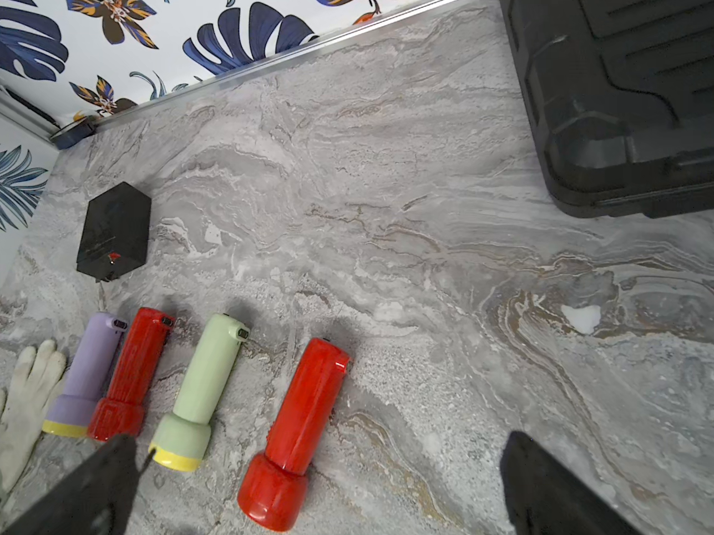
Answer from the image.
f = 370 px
Compute the distance along the gripper's forward axis from the finger tips to the black box at column 114, row 237. (Unit: inches) Leave out the unit.
=> 13.3
Please report the left/right offset of the black box at column 114, row 237 from the gripper. (Unit: inches) Leave out the unit. Use signs: + is right.
=> -9.9
Tell me how far into the scene the red flashlight at column 273, row 489 sits, measured from the camera. (Unit: inches) Leave out the unit.
=> 10.1
For alignment with the red flashlight at column 273, row 489, is a rightward move of the end effector required? Yes or no?
=> No
